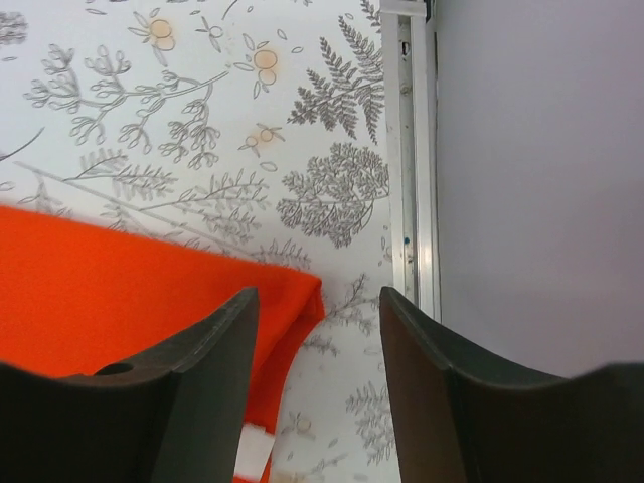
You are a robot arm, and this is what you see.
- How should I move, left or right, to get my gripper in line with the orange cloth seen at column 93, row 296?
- Confirmed: left.
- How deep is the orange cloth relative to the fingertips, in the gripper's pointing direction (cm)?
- Around 2.6 centimeters forward.
